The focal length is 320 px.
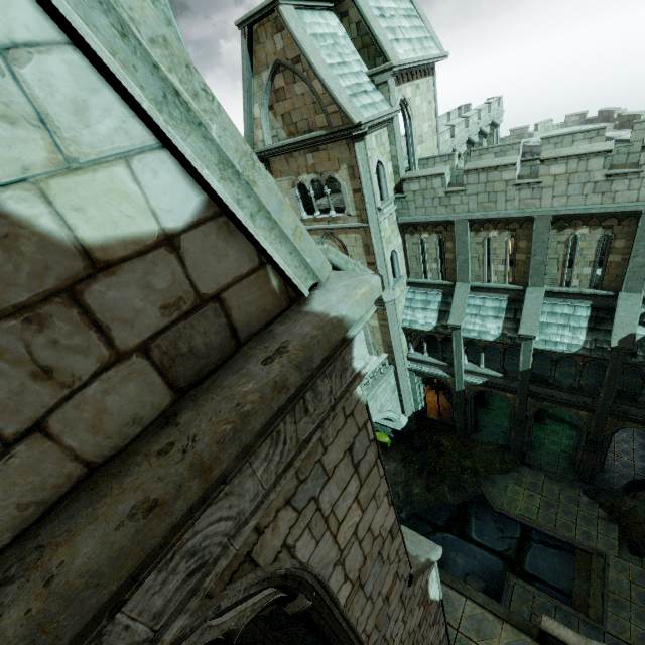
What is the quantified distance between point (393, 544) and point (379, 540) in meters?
0.61

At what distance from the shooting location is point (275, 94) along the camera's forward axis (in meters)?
14.3

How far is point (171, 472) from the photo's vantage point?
4.00ft

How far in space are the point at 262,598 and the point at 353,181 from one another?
1481cm

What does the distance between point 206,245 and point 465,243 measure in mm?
16195

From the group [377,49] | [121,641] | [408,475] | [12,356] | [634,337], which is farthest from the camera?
[408,475]

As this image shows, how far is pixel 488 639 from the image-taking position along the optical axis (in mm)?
9508

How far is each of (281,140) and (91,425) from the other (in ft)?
55.4

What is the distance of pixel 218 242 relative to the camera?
160cm

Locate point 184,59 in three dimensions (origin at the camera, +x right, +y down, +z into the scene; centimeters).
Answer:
(-53, -101, 124)

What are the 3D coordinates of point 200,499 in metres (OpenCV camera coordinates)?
(-0.52, 0.75, 1.37)

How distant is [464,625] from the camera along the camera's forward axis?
988 cm

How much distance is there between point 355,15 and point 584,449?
890 inches

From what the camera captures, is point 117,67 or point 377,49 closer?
point 117,67

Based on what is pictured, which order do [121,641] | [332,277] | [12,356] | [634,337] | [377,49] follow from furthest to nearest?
[377,49]
[634,337]
[332,277]
[121,641]
[12,356]

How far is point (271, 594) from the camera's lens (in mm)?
2758

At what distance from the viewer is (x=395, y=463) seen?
21328mm

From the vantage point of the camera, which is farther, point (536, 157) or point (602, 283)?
point (536, 157)

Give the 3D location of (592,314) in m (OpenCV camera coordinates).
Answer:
(11.68, -0.33, 13.98)

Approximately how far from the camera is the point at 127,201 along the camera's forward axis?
4.13 ft

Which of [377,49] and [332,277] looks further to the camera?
[377,49]

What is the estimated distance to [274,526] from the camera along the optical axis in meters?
2.31

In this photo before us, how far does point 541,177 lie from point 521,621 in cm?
1500
